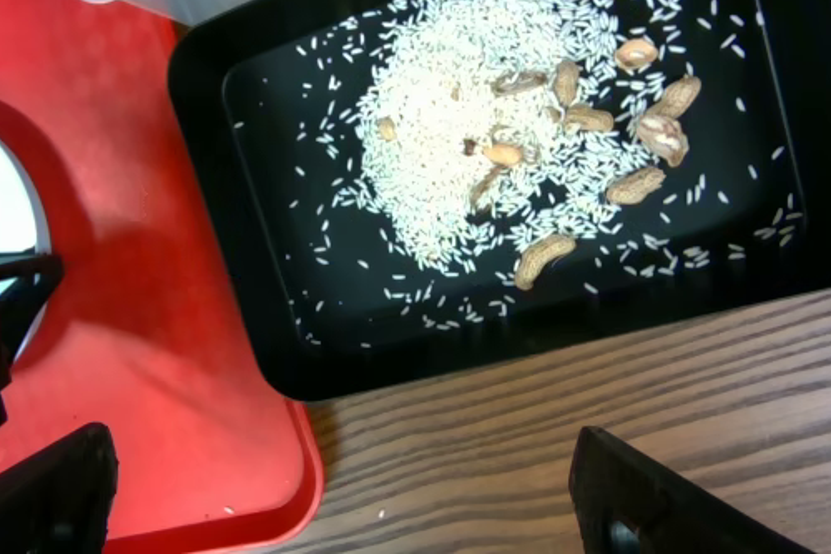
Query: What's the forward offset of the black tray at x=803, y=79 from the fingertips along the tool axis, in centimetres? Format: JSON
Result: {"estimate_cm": 16}
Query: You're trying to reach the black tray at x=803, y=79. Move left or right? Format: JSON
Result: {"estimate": "right"}
